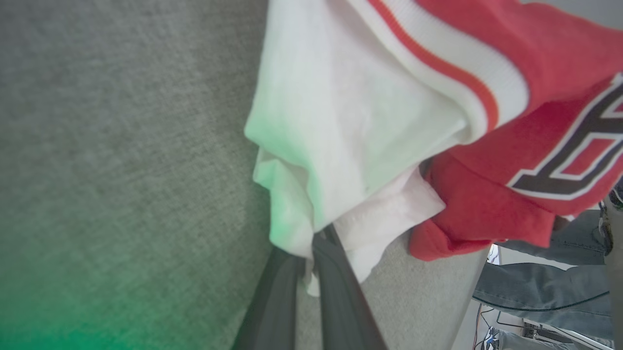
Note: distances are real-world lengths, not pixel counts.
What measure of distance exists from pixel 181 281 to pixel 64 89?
0.166 ft

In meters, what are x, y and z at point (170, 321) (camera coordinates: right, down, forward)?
(-0.036, 0.041, 0.061)

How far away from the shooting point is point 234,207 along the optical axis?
0.230 ft

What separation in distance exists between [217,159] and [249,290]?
4.2 cm

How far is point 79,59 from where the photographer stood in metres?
0.047

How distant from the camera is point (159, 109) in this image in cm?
5.6

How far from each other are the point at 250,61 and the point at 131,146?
0.039m

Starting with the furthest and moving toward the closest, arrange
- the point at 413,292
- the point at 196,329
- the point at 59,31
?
the point at 413,292 > the point at 196,329 > the point at 59,31

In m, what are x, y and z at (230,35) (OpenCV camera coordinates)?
(-0.022, -0.037, 0.067)

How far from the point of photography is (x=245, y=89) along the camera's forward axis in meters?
0.070

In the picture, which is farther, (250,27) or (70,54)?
(250,27)

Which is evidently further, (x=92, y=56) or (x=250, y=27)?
(x=250, y=27)

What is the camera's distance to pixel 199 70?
0.202ft

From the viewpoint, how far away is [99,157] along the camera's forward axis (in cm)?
5.0

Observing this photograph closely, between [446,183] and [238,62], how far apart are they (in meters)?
0.121

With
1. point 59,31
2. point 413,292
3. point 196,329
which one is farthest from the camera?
point 413,292

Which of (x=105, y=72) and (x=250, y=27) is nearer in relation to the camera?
(x=105, y=72)

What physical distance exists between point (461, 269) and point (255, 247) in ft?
0.684

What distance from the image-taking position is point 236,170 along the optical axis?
0.230ft

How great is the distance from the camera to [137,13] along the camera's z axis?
0.174 feet

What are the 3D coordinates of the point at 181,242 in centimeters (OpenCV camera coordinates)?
(-3.3, 1.9, 6.1)

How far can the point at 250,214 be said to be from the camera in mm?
74
